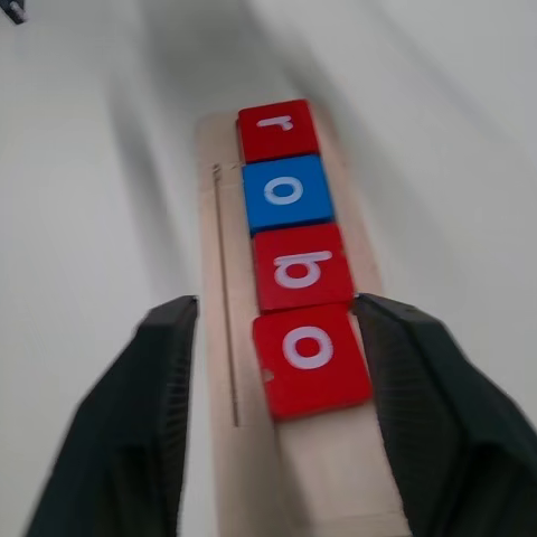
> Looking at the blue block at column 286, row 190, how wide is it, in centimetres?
3.0 centimetres
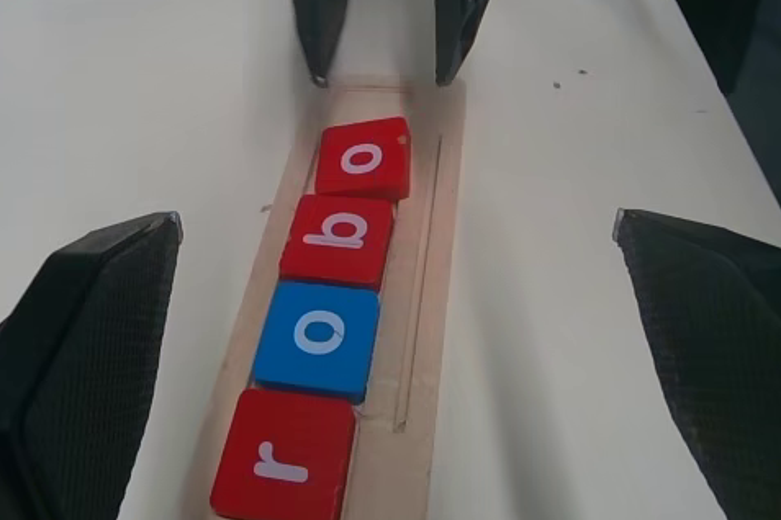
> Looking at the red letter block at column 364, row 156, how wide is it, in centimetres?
3.0 centimetres
